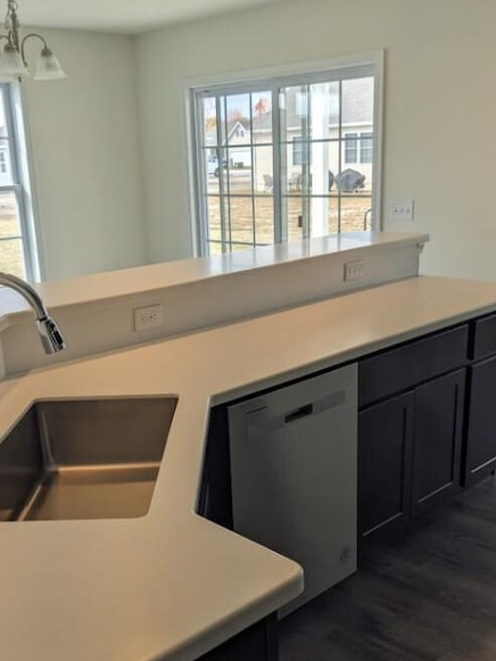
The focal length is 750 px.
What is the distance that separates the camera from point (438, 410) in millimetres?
2904

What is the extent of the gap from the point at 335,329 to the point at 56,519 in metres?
1.31

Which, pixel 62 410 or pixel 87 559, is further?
pixel 62 410

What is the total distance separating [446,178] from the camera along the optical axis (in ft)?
15.2

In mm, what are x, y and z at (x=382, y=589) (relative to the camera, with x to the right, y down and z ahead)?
(484, 930, 2630)

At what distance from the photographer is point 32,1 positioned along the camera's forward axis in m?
4.94

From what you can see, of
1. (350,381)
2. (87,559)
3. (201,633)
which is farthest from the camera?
(350,381)

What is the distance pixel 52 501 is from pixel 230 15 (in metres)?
4.65

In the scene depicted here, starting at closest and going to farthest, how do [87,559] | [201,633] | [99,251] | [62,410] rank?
[201,633] < [87,559] < [62,410] < [99,251]

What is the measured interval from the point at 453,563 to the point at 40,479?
1.65 m

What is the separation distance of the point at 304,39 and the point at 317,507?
12.3 ft

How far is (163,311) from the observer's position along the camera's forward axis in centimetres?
268

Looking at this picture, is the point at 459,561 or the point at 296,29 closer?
the point at 459,561

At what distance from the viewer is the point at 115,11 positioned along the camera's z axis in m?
5.41

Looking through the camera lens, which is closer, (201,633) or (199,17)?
(201,633)

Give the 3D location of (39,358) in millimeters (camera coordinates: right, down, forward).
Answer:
(-658, 90, 2345)

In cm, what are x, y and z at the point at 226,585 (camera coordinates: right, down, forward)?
(-3, 38, 110)

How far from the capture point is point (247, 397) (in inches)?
84.4

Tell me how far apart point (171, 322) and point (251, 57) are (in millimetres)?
3465

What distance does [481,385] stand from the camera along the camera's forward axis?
311 centimetres

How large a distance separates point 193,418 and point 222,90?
4.64m

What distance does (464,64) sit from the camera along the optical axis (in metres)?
4.41

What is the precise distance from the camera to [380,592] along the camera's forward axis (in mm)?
2616
